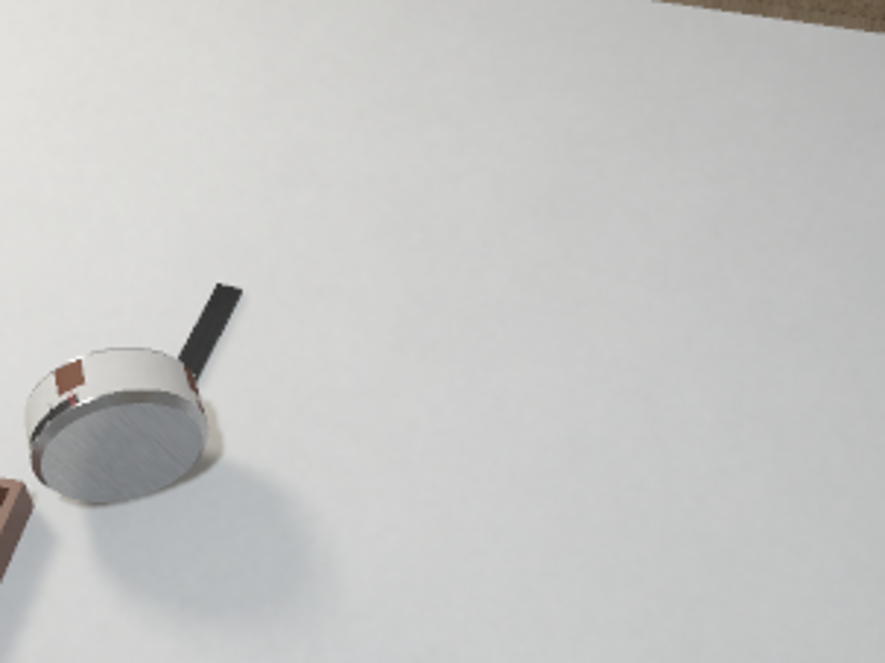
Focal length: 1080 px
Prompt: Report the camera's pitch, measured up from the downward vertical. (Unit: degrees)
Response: 41°

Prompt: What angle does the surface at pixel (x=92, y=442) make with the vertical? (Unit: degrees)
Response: 0°

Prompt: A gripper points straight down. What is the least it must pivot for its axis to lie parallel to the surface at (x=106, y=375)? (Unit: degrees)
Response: 87°

